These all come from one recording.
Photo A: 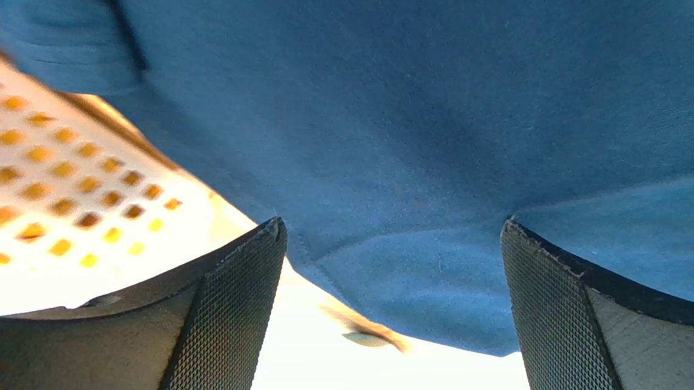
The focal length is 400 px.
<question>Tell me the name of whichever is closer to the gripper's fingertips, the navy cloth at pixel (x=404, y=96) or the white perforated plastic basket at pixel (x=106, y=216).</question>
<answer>the navy cloth</answer>
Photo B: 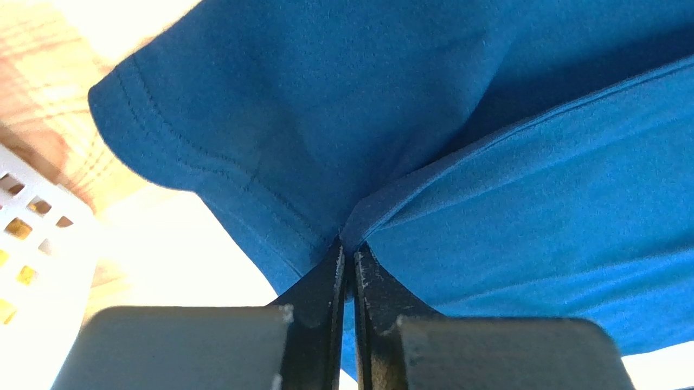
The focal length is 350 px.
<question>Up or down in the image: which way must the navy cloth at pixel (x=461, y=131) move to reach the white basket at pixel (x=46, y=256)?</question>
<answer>down</answer>
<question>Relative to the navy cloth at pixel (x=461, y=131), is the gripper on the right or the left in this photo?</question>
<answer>left</answer>
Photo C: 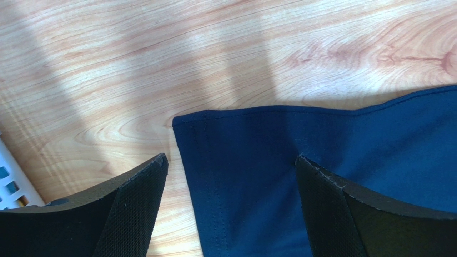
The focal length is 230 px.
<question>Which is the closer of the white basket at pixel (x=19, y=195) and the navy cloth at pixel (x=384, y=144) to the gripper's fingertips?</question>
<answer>the navy cloth</answer>
